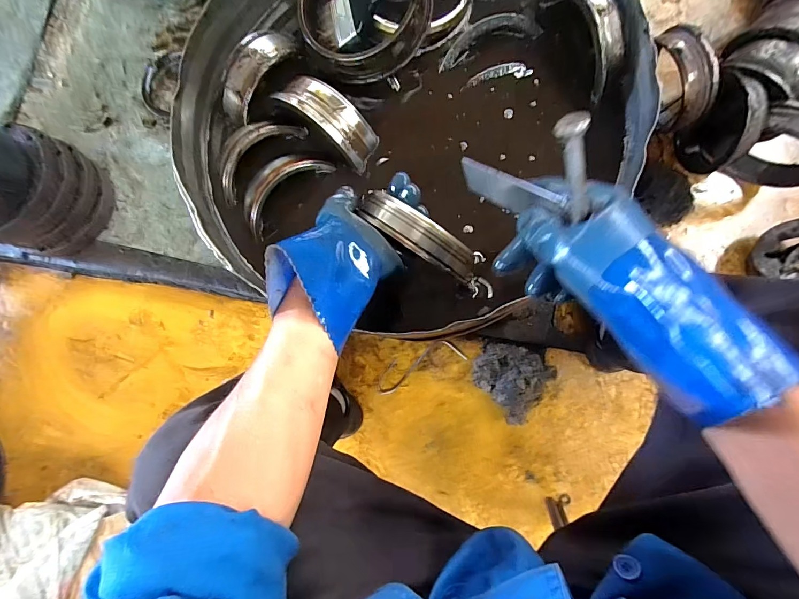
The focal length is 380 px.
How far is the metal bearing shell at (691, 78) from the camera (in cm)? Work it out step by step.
Opposite edges: (682, 24), (686, 128)
Real size ≈ 20.8 cm
Size in the image = √((686 − 682)² + (128 − 24)²) = 104 px
Depth = focal length × real size ÷ size in the image = 380 × 20.8 ÷ 104 = 76.0 cm
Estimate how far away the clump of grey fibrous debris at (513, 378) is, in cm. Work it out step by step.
Opposite edges: (479, 354), (539, 399)
Real size ≈ 15.7 cm
Size in the image = √((539 − 479)² + (399 − 354)²) = 75 px
Depth = focal length × real size ÷ size in the image = 380 × 15.7 ÷ 75 = 79.5 cm
